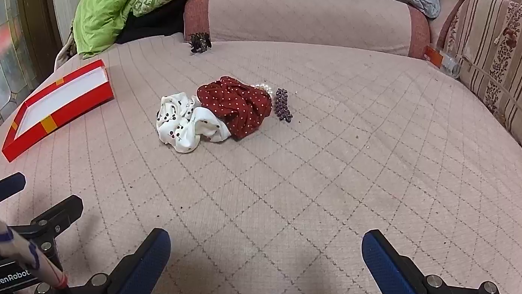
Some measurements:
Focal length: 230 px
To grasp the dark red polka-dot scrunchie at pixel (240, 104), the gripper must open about 75 millimeters.
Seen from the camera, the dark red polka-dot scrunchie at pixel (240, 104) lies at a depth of 244 millimeters.
